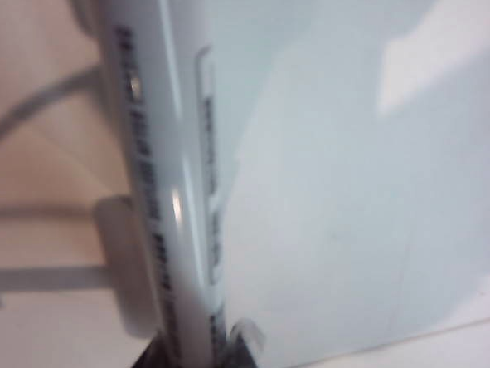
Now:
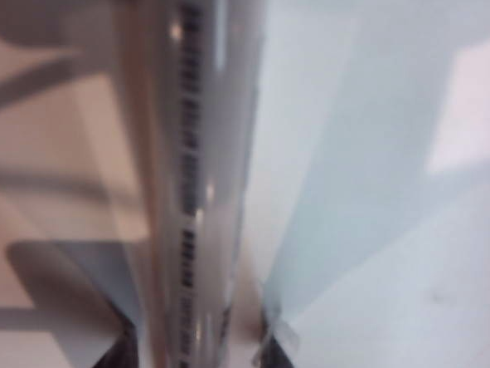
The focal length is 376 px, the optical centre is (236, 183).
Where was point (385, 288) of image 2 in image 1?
[297, 234]
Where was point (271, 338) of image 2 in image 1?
on the gripper
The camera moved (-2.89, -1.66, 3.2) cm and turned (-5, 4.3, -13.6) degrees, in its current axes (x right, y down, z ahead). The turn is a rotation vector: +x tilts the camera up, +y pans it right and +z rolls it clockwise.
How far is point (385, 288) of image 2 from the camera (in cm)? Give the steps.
Same point in image 1: (297, 234)
Lens distortion: small
With the camera's turn undone = (297, 234) rotated by (5, -4.3, 13.6) degrees = (259, 210)
Disparity in x = 259 - 385 = -126 px
Pixels from centre = 259 - 236 = 23 px
Depth = (focal length * move right - pixels from centre * move ahead) / disparity = (376 * (-2.89) - 23 * 3.2) / (-126) = (-1086.64 - 73.6) / (-126) = -1160.24 / (-126) = 9.2 cm
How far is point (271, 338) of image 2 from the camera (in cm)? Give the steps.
Same point in image 1: it moves with the camera, so can't triangulate
Depth by eye ~ 9.0 cm
